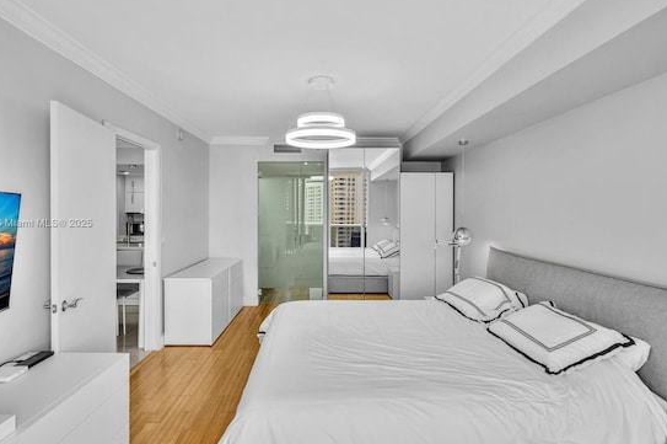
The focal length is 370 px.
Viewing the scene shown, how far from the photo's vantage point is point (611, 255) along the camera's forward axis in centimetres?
243

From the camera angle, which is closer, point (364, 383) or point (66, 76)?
point (364, 383)

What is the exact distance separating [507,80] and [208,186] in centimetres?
445

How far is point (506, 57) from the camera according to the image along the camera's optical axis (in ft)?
8.47

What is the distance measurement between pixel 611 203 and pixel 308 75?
2.34 m

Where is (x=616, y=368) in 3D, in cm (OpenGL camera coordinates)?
(145, -75, -193)

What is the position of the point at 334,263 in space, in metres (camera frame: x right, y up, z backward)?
(0.01, -0.61, -5.40)

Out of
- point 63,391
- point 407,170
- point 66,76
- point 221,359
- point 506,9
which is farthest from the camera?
point 407,170

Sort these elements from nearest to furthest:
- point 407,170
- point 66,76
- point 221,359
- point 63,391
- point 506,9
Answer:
point 63,391
point 506,9
point 66,76
point 221,359
point 407,170

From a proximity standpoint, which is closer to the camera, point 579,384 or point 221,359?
point 579,384

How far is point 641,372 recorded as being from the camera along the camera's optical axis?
2038mm

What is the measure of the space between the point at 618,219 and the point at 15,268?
142 inches

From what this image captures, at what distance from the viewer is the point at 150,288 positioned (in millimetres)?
4009

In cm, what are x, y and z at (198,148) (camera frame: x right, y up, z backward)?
(-192, 104, -526)

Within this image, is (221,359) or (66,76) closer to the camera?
(66,76)

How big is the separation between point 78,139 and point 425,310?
9.60ft

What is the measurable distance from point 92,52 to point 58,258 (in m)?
1.47

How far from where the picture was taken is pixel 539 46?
2.26m

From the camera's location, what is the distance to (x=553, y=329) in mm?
2207

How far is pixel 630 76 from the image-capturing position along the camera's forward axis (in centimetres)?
214

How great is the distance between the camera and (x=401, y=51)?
2.61m

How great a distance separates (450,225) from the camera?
5.22 meters

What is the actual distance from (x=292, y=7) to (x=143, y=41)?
110 cm
